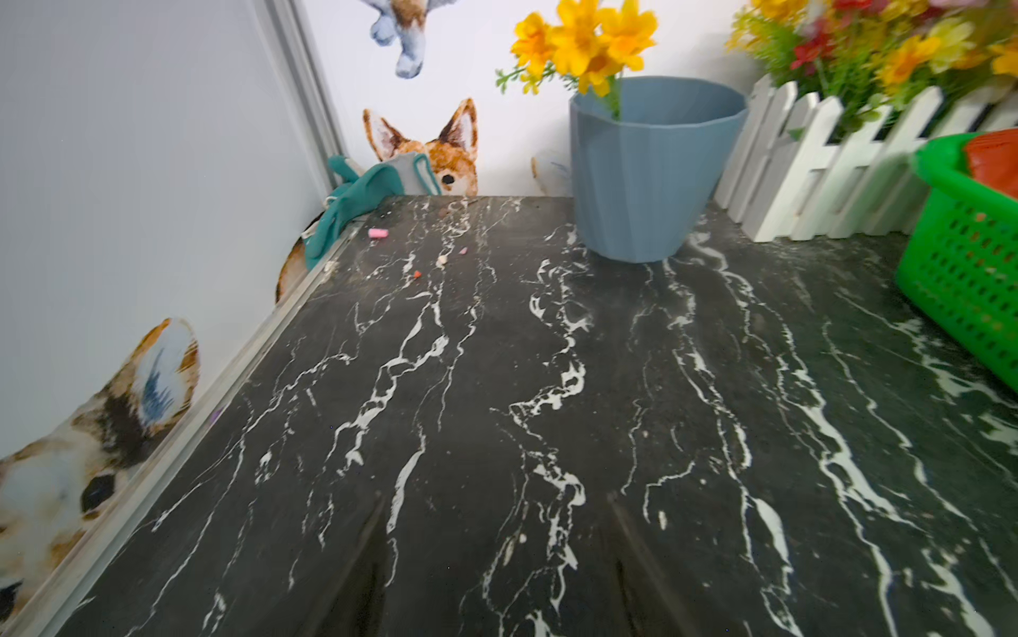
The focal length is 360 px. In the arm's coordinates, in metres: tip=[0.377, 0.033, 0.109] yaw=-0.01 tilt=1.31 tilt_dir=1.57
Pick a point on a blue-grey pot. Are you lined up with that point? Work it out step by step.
Blue-grey pot: at (650, 171)
Spot straight below the gripper: (508, 609)
Gap right in the image: about 0.115 m
Gap up in the image: about 0.226 m
Image right, in the arm's axes = (cos(yaw), sin(yaw)) = (cos(-0.01), sin(-0.01)) = (1.000, -0.010)
Image up, in the arm's axes = (-sin(yaw), cos(yaw)) = (0.010, 1.000)
Move = gap right * image right + gap up * image up = 0.115 * (1.000, -0.010) + 0.226 * (0.010, 1.000) = (0.117, 0.225) m
New position = tip + move = (0.377, 0.033) + (0.117, 0.225) = (0.494, 0.258) m
Distance to move = sqrt(0.117^2 + 0.225^2) = 0.254 m
Lined up (within 0.02 m)? 0.254 >= 0.02, so no
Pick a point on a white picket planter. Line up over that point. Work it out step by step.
White picket planter: at (815, 165)
Spot straight below the gripper: (508, 609)
Gap right in the image: about 0.273 m
Gap up in the image: about 0.267 m
Image right, in the arm's axes = (cos(yaw), sin(yaw)) = (cos(-0.01), sin(-0.01)) = (1.000, -0.010)
Image up, in the arm's axes = (-sin(yaw), cos(yaw)) = (0.010, 1.000)
Move = gap right * image right + gap up * image up = 0.273 * (1.000, -0.010) + 0.267 * (0.010, 1.000) = (0.276, 0.264) m
New position = tip + move = (0.377, 0.033) + (0.276, 0.264) = (0.653, 0.297) m
Distance to move = sqrt(0.276^2 + 0.264^2) = 0.382 m
Lined up before the move (within 0.02 m)? 0.382 >= 0.02, so no
